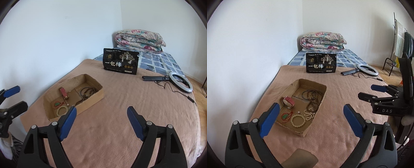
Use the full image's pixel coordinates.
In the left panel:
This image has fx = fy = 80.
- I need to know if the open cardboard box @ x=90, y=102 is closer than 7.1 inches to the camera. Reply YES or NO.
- NO.
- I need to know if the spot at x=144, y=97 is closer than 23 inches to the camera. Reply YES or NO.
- YES.
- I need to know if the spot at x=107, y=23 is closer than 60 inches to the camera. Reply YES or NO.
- YES.
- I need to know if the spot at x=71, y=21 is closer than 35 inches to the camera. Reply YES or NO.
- YES.
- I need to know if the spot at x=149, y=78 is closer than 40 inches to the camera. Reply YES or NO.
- YES.
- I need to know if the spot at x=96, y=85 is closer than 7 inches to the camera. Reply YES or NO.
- NO.
